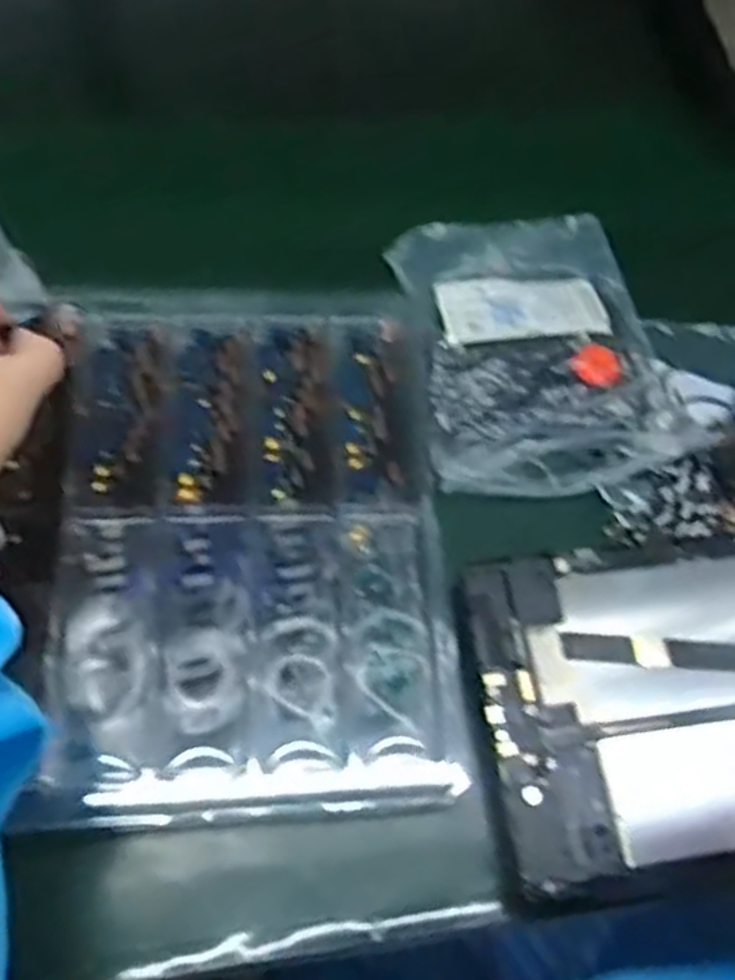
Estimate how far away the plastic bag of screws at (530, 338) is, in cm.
52.4
